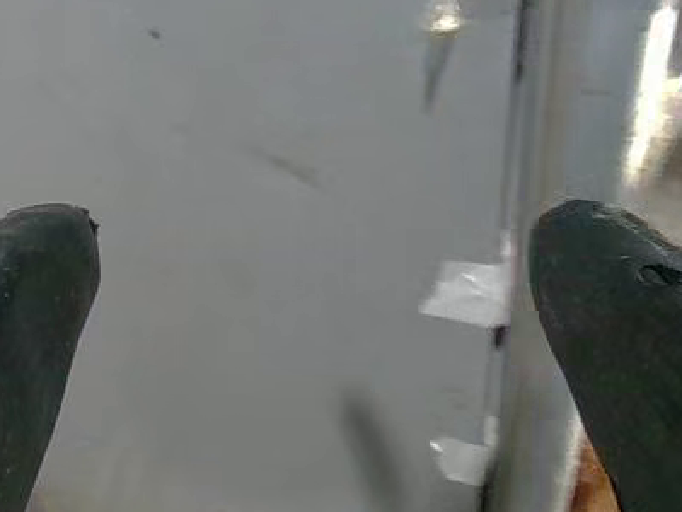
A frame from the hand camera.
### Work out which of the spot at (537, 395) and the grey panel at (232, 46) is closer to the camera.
The grey panel at (232, 46).

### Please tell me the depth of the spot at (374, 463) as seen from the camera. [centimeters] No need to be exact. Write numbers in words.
Forty-five centimetres.

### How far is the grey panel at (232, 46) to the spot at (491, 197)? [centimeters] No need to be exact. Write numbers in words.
Twelve centimetres.

